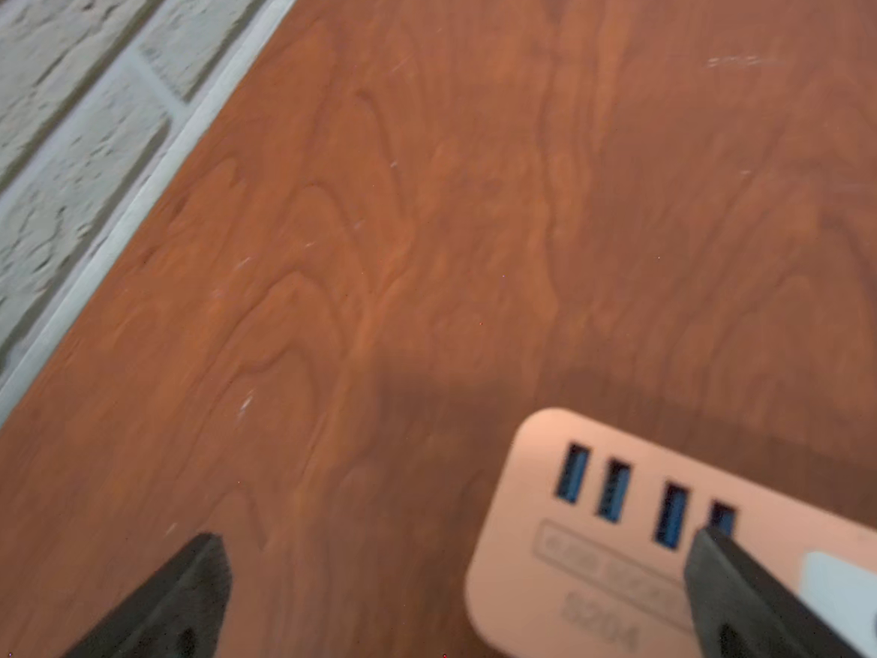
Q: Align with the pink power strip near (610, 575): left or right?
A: Hmm, right.
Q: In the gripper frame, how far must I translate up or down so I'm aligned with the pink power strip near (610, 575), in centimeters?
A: 1.4 cm down relative to the gripper axis.
